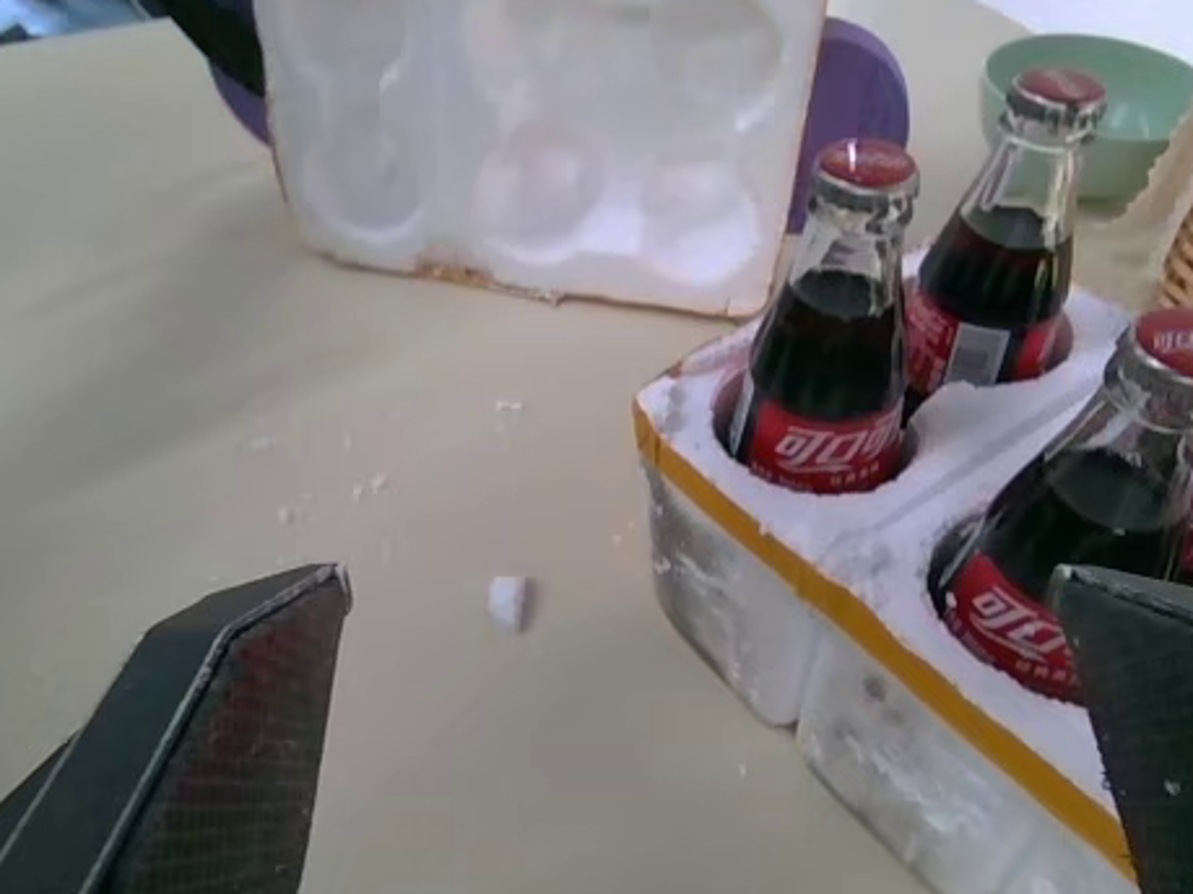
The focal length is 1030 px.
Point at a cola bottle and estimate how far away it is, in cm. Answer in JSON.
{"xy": [1100, 497], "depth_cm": 23.4}
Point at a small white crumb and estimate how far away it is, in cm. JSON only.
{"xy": [510, 593], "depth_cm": 40.6}
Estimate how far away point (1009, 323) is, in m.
0.32
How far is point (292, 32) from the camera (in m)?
0.44
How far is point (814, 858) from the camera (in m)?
0.33
